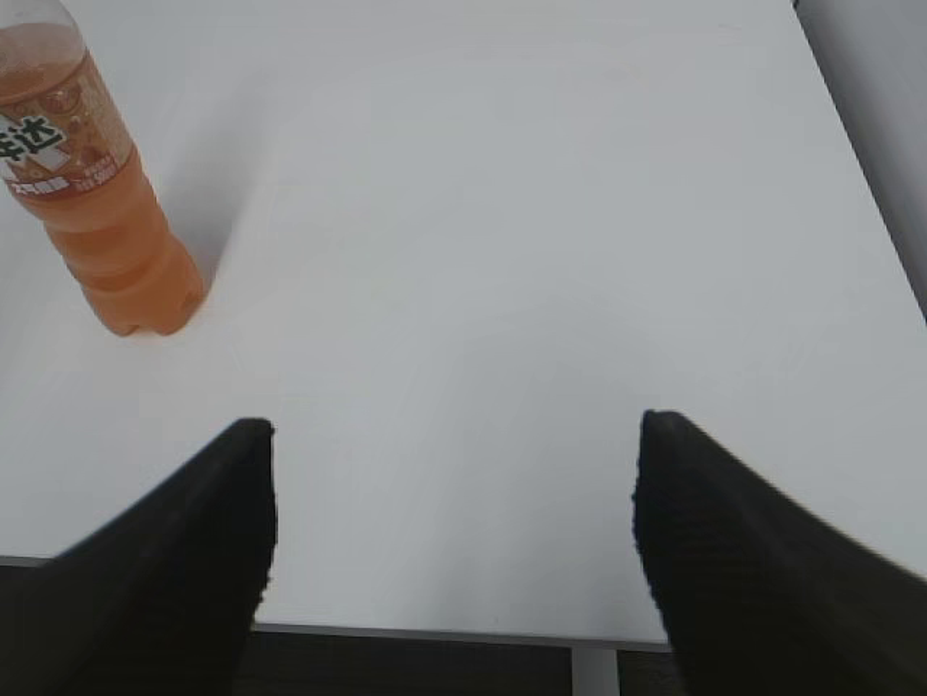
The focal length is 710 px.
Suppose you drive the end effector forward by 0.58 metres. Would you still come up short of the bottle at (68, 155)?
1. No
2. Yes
1. No
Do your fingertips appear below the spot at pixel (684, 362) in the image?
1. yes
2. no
1. yes
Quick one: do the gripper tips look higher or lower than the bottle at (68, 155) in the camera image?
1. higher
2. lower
2. lower
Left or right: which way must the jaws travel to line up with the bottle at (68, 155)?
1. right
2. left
2. left
